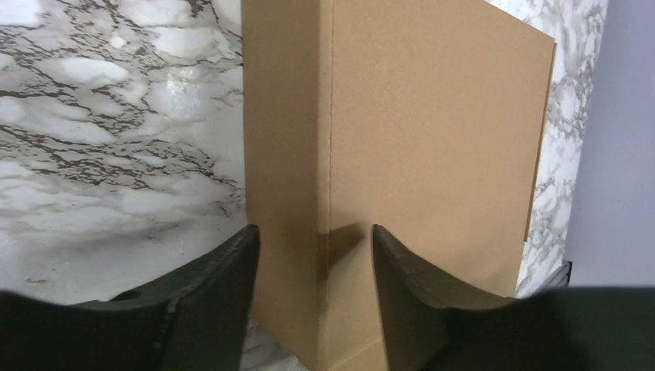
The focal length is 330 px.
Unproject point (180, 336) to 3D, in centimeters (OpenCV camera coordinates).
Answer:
(-3.1, 3.1, 6.9)

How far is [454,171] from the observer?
196 millimetres

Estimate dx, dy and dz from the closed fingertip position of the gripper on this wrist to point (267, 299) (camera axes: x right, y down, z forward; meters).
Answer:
(-0.025, 0.038, 0.023)

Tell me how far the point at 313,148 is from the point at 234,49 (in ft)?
0.234

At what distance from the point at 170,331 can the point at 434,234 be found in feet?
0.517

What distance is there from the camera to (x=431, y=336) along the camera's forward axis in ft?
0.211

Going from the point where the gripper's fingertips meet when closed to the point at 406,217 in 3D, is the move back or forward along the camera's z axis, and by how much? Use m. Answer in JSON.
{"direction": "forward", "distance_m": 0.023}

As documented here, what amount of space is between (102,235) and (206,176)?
4.9 centimetres

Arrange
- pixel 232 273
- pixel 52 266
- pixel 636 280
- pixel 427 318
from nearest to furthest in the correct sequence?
pixel 427 318
pixel 232 273
pixel 52 266
pixel 636 280

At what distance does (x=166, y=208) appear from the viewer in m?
0.153

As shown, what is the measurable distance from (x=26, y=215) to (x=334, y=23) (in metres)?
0.131

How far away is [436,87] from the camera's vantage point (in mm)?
169

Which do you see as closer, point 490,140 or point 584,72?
point 490,140

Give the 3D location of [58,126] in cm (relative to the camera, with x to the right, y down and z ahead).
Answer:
(-10.0, -2.3, 12.2)

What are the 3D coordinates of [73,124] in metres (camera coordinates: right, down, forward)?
(-0.097, -0.024, 0.124)

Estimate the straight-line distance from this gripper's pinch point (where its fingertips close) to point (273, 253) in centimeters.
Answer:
2.7

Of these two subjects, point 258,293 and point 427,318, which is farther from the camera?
point 258,293

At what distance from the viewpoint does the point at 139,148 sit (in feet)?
0.461

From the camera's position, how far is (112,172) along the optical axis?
0.136 meters

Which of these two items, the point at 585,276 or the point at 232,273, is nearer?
the point at 232,273

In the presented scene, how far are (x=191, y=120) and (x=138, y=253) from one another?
0.212 ft

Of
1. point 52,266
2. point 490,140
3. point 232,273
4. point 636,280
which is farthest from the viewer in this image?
point 636,280

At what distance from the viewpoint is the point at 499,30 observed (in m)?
0.203

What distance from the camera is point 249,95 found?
0.534ft

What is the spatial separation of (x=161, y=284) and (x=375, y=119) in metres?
0.102

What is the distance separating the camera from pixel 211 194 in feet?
0.543

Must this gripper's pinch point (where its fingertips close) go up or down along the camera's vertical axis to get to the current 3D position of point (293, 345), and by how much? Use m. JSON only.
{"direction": "down", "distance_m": 0.056}
